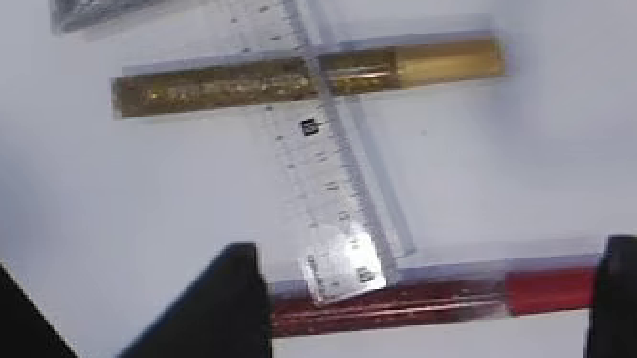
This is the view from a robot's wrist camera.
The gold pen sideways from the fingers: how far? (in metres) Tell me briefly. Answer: The TCP must translate sideways to align with the gold pen, by 0.019 m left.
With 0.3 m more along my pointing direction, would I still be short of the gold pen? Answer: No
